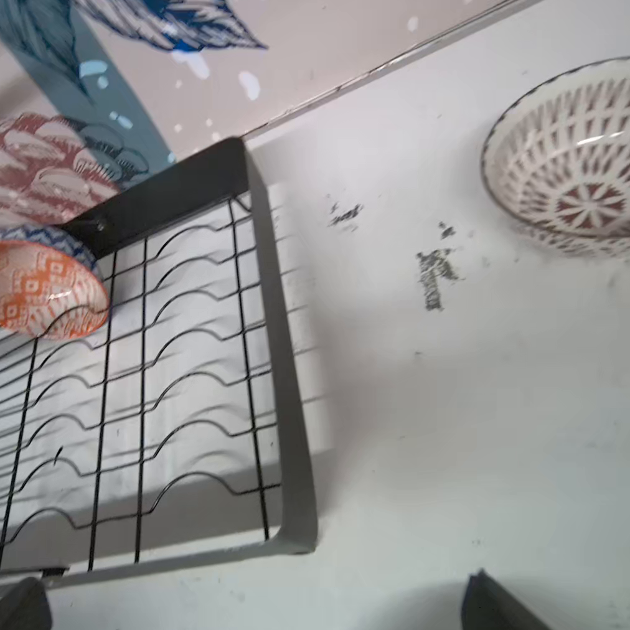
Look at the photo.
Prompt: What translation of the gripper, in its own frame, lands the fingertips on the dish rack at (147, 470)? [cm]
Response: left by 7.6cm / down by 12.1cm / forward by 18.0cm

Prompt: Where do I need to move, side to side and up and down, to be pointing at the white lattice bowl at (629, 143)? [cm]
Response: right by 22.3cm / up by 8.2cm

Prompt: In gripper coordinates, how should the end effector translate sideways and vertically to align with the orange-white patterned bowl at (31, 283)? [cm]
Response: left by 20.4cm / down by 3.1cm

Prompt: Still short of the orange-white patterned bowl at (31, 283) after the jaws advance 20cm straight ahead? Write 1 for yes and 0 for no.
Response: 1

